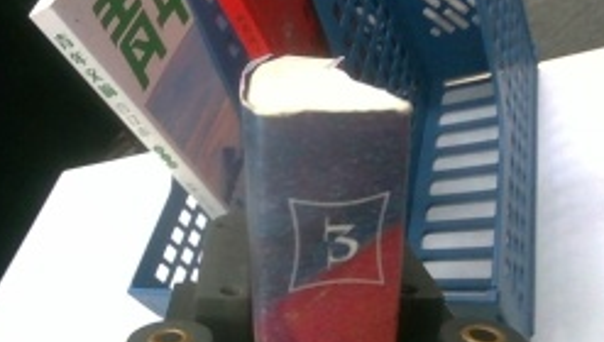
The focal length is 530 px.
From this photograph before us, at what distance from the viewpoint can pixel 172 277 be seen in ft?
1.357

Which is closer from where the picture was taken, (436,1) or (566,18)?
(436,1)

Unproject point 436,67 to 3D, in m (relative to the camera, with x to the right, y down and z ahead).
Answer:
(0.111, -0.086, 0.469)

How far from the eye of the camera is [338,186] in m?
0.063

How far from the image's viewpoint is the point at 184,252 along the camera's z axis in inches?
16.77

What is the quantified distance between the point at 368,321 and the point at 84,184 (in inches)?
27.42

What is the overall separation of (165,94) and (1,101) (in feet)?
4.765

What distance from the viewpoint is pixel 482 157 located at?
1.355 feet

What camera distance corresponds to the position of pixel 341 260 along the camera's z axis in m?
0.065

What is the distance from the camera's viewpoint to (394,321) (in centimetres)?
6.9

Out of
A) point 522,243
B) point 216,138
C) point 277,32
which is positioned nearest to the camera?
point 277,32

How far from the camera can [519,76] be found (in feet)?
1.224

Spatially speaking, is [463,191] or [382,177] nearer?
[382,177]

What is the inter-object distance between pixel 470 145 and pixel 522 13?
0.322 feet

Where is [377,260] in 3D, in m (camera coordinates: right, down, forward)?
(0.009, 0.011, 0.066)

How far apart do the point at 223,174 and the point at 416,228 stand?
14.6 cm

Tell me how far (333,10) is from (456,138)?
16.0 cm

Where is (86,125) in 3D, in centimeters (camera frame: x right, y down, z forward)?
(-74.4, -15.7, 179.0)

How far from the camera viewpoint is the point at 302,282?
65 millimetres

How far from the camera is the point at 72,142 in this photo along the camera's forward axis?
1730 mm

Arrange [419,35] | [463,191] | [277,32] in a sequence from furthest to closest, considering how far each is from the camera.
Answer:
[419,35]
[463,191]
[277,32]

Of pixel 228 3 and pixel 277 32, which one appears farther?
pixel 277 32

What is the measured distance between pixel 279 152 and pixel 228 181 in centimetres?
30.8
